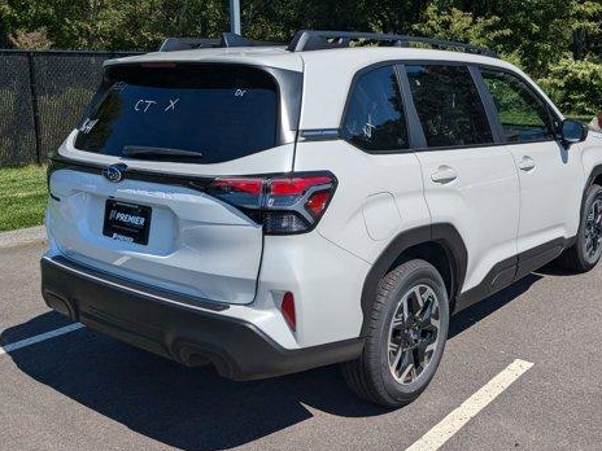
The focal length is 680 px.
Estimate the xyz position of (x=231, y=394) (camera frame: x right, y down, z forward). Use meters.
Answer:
(-0.38, 0.92, 3.76)

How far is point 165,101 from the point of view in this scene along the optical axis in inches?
129

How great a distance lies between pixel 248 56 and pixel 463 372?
217 centimetres

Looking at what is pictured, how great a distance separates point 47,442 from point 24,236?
420 cm

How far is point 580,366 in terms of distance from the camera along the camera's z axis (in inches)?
157

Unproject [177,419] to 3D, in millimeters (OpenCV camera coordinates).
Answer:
(-621, 973, 3483)

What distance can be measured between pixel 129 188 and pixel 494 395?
218 centimetres

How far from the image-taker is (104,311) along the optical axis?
329cm

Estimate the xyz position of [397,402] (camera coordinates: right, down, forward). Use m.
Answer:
(0.49, 0.90, 3.47)

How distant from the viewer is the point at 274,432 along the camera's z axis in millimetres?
3357

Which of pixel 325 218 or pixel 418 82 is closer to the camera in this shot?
pixel 325 218

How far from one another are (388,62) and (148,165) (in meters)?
1.34

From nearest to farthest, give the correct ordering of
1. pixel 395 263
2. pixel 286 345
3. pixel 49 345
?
1. pixel 286 345
2. pixel 395 263
3. pixel 49 345

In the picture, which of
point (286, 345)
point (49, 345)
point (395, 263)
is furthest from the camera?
point (49, 345)

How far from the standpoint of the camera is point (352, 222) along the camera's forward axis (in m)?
3.00

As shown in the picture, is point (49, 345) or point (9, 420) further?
point (49, 345)

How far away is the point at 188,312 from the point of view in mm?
2934

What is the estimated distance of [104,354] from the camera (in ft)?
14.0

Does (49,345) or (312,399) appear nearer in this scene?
(312,399)

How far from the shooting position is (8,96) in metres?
11.2

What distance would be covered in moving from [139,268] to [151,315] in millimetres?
243

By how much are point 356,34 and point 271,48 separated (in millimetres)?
460

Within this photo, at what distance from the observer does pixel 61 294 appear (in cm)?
354
